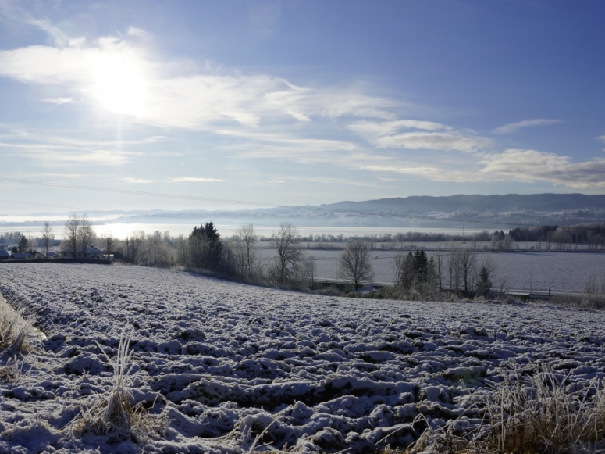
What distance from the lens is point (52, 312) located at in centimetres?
1185

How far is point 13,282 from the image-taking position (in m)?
20.9

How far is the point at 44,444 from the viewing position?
4.43 m

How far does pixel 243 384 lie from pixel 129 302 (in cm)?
841

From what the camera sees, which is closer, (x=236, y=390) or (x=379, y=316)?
(x=236, y=390)

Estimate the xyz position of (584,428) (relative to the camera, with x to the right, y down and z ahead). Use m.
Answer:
(2.94, 2.11, 4.23)

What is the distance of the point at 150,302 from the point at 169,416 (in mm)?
8580

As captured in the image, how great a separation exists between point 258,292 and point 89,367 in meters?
15.4

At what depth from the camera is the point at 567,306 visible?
22.8 m

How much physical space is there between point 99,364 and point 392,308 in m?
10.8

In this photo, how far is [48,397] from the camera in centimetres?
592

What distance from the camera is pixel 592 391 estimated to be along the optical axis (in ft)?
21.3

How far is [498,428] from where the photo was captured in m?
4.72

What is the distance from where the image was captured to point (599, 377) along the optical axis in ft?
22.4

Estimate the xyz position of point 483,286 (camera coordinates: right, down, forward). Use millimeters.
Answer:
(23718, 7882, 53104)

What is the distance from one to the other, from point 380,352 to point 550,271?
74.3m

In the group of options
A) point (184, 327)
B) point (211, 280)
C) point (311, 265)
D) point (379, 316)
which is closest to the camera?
point (184, 327)

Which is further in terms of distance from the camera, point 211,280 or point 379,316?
point 211,280

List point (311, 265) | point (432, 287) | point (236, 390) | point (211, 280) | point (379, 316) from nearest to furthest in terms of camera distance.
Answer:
point (236, 390) → point (379, 316) → point (211, 280) → point (432, 287) → point (311, 265)

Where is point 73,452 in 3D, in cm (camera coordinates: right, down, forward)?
(-250, 246, 432)

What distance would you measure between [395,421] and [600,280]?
65.4 metres

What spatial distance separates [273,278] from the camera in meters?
60.0

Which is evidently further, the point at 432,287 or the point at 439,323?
the point at 432,287
